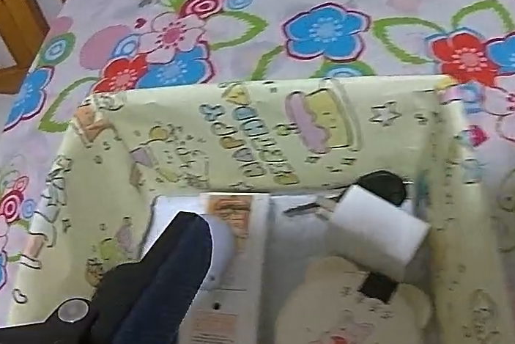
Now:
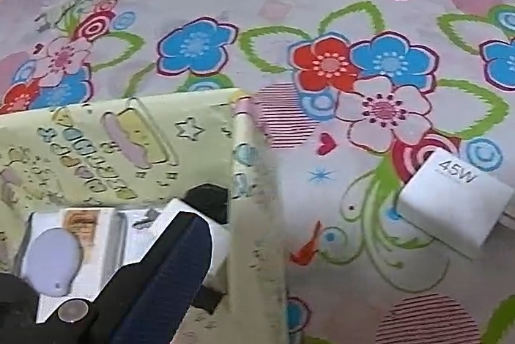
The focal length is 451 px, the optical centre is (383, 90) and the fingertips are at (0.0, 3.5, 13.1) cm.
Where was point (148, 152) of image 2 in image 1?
[330, 136]
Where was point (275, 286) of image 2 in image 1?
[501, 273]
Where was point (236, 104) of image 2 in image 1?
[446, 91]
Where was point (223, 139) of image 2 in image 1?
[413, 126]
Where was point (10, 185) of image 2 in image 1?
[139, 166]
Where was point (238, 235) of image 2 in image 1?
[477, 221]
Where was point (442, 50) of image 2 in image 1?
out of view
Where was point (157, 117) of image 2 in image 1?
[353, 100]
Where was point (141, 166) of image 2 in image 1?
[317, 151]
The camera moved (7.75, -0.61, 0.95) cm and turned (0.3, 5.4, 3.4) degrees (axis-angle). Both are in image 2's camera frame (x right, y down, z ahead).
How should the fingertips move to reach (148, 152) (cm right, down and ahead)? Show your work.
Same point in image 1: (330, 136)
Lens distortion: too large to triangulate
Depth: about 21.3 cm
Right of the camera: about -12.4 cm
Down from the camera: about 3.3 cm
Offset = (right, down, depth) - fingertips = (-12.4, 3.3, 21.3) - (0.0, 3.5, 13.1) = (-12.4, -0.2, 8.2) cm
Between the fingers? no
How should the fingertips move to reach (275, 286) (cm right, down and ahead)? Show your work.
Same point in image 1: (501, 273)
Lens distortion: too large to triangulate
Depth: about 18.2 cm
Right of the camera: about -4.8 cm
Down from the camera: about 8.6 cm
Offset = (right, down, depth) - fingertips = (-4.8, 8.6, 18.2) - (0.0, 3.5, 13.1) = (-4.8, 5.1, 5.1) cm
Between the fingers? no
